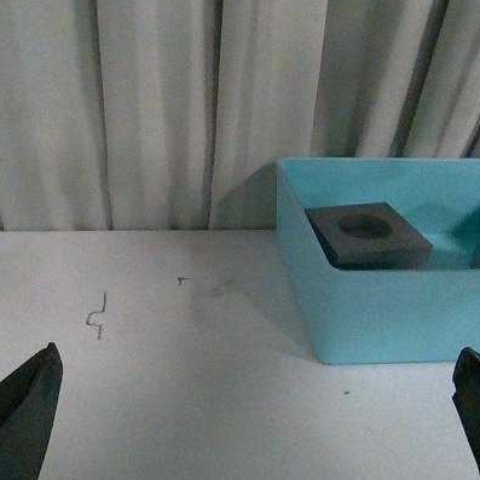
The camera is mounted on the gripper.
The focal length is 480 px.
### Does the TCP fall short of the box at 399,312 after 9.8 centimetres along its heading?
Yes

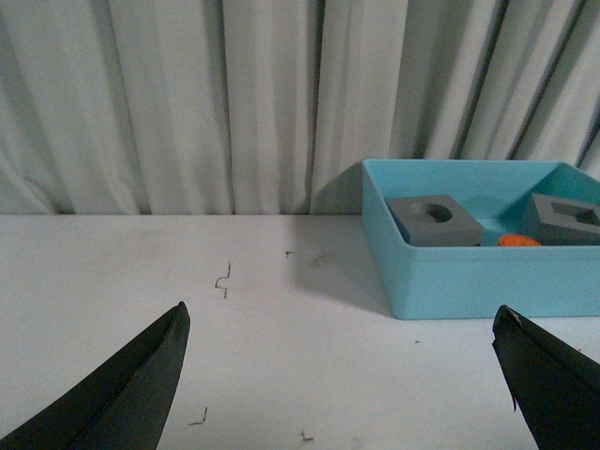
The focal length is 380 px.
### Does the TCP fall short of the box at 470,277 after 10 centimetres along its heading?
Yes

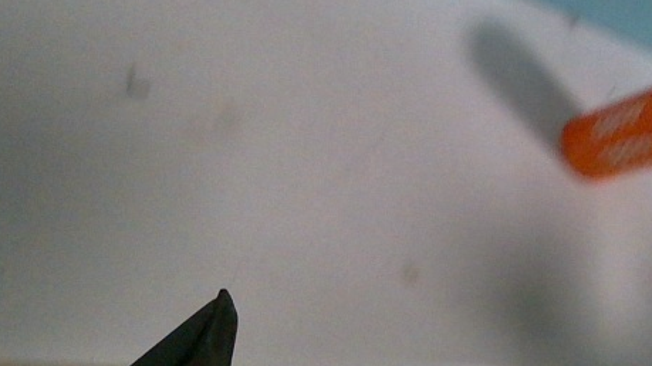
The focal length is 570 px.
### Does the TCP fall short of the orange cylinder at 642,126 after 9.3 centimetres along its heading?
Yes

